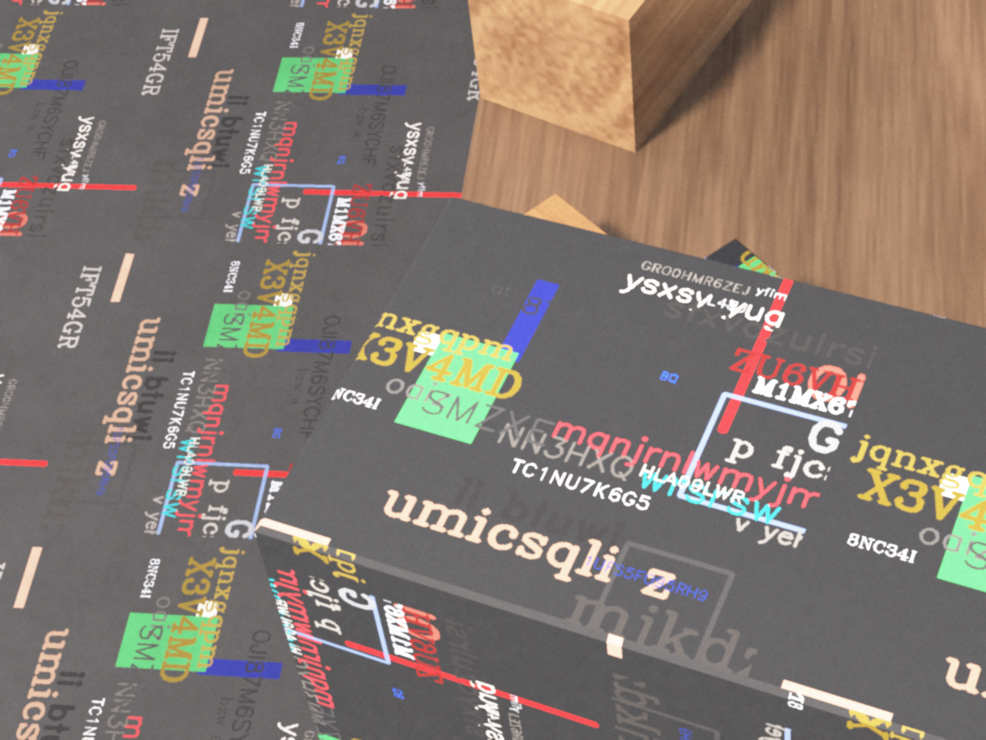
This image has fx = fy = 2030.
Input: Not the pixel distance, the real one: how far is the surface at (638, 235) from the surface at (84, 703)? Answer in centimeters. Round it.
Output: 99cm
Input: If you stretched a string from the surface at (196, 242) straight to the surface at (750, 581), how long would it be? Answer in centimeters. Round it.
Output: 154cm
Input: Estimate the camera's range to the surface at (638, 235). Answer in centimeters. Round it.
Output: 59cm
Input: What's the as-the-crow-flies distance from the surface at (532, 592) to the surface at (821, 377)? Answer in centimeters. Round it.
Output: 5cm
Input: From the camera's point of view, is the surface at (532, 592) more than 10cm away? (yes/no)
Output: Yes
